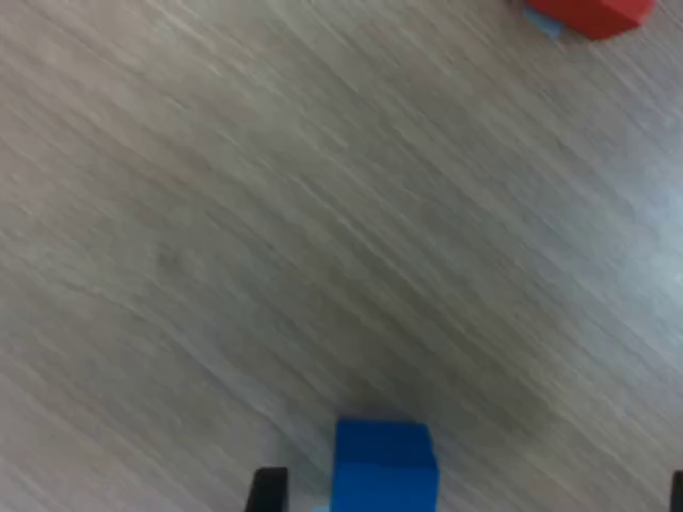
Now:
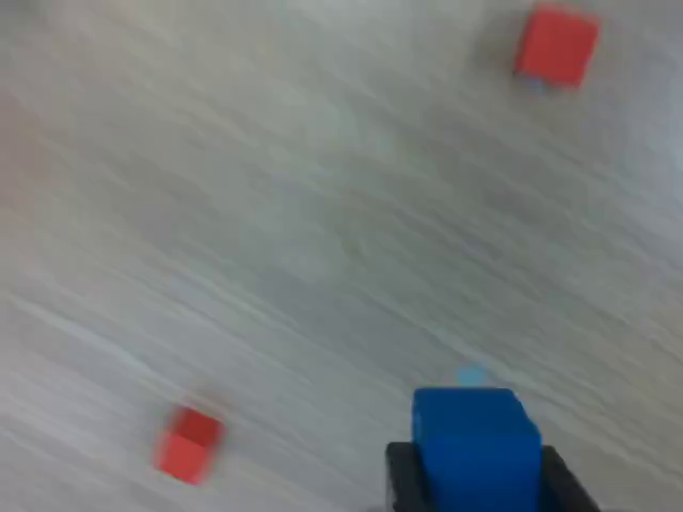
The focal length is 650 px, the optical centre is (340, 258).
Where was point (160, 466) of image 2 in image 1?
out of view
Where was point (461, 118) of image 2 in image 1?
[402, 51]
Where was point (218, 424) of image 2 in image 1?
out of view
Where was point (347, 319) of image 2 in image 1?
[139, 388]
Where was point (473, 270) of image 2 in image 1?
[378, 332]
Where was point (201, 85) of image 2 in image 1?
out of view
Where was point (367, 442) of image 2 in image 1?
out of view
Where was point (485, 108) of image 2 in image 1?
[447, 40]
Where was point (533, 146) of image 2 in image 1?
[518, 128]
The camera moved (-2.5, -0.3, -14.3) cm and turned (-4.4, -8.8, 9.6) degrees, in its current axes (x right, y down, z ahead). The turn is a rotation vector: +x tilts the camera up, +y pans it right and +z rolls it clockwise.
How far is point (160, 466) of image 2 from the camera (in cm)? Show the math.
In image 1: out of view, so can't triangulate
Depth by eye ≈ 34.4 cm
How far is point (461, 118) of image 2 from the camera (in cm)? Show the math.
In image 1: (402, 51)
Lens distortion: small
Corrected for the turn = (402, 51) rotated by (4.4, 8.8, -9.6) degrees = (466, -27)
Disparity in y = -27 − 118 = -145 px
Pixels from centre = -27 − 258 = -285 px
Depth = (focal length × move down − pixels from centre × move ahead) / disparity = (650 × (-0.3) − (-285) × (-14.3)) / (-145) = (-195 − 4075.5) / (-145) = -4270.5 / (-145) = 29.5 cm
